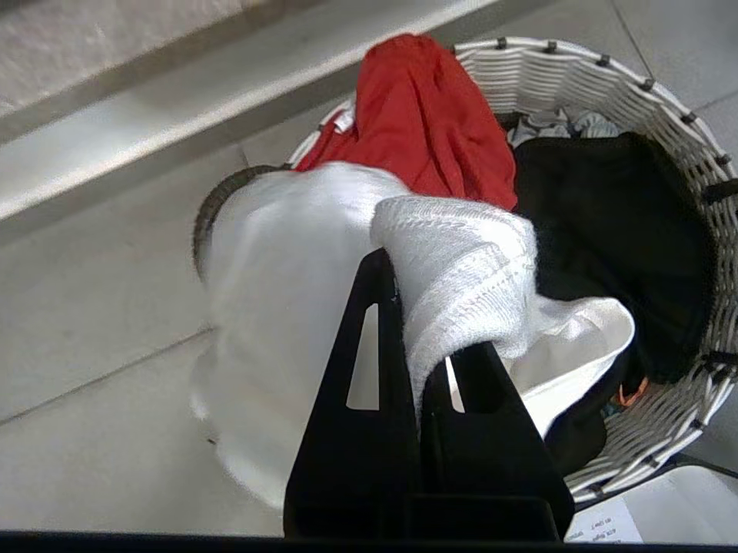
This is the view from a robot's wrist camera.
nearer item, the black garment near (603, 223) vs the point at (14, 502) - The black garment near (603, 223)
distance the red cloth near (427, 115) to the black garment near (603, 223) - 17 centimetres
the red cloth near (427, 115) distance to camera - 36 centimetres
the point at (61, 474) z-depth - 69 centimetres
